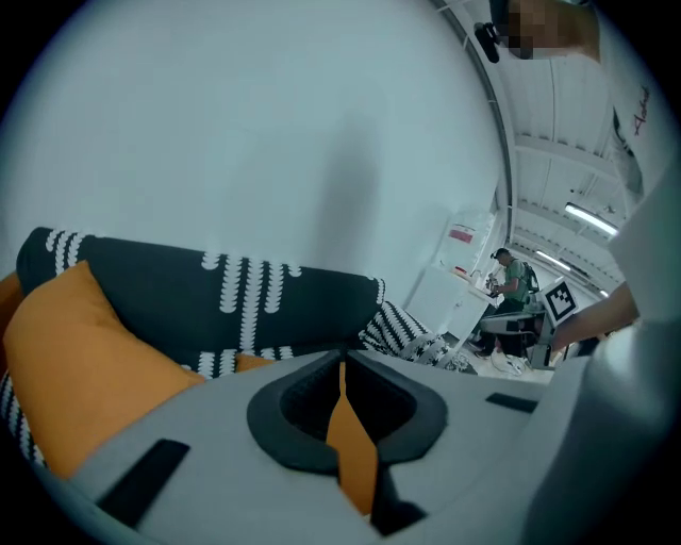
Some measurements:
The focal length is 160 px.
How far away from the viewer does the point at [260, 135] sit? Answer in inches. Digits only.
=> 13.6
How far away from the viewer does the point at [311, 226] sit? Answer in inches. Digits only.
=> 21.7
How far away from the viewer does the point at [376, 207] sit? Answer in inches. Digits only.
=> 26.2
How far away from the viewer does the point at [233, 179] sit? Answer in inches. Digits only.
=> 14.3
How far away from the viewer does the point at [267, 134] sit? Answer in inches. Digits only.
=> 13.9
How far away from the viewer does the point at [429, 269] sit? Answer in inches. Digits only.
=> 41.6
